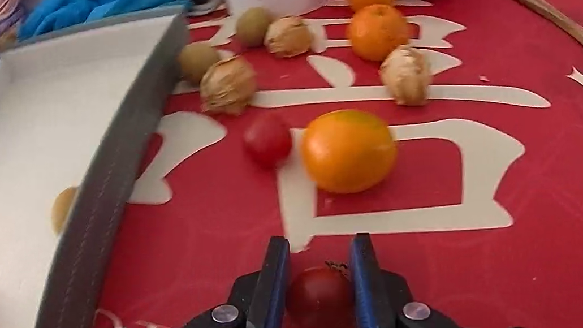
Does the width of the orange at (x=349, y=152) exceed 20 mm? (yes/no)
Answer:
Yes.
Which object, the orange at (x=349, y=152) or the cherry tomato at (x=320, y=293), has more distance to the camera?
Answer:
The orange.
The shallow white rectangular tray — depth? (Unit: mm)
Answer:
~178 mm.
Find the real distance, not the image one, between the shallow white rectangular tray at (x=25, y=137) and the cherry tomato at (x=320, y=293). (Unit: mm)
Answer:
~223 mm.
